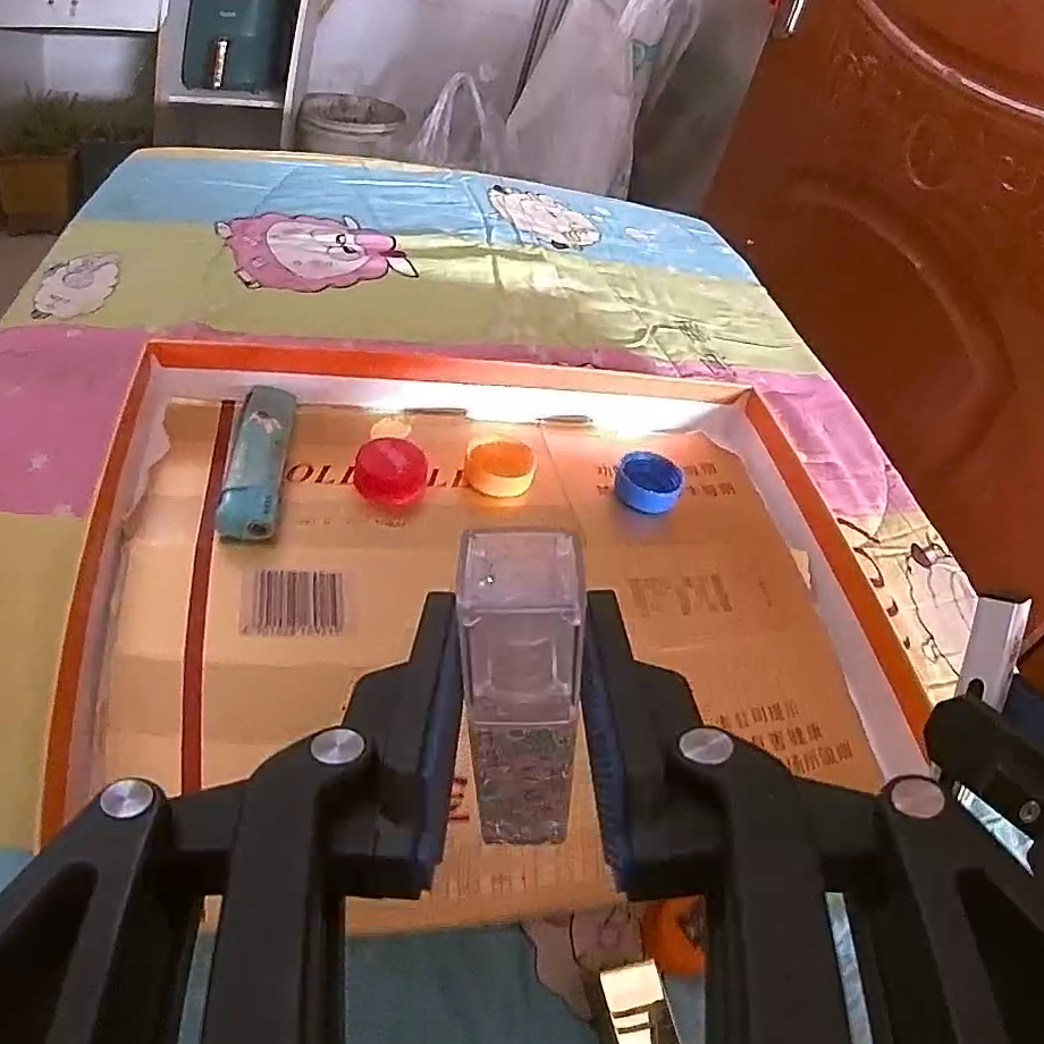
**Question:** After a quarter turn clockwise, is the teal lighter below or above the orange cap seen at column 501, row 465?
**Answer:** above

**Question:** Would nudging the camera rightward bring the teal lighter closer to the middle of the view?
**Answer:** no

